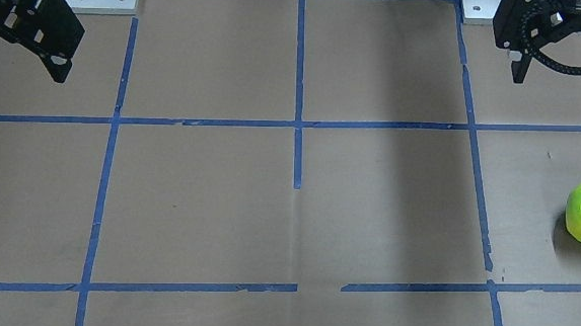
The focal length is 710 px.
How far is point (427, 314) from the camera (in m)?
0.840
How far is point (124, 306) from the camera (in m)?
0.831
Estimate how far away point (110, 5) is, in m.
1.050
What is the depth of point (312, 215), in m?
0.902
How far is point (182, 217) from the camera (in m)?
0.895
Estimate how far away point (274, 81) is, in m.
1.001
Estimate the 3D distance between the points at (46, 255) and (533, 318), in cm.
59.5
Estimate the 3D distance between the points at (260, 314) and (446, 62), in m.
0.463
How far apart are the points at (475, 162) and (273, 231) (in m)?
0.286
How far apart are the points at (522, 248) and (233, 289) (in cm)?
36.2
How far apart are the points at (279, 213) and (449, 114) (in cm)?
28.1
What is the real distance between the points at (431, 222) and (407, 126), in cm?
15.3
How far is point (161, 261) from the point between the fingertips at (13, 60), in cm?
33.5
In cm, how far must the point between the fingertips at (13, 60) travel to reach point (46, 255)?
33.7
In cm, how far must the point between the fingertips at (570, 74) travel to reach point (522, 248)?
34.1
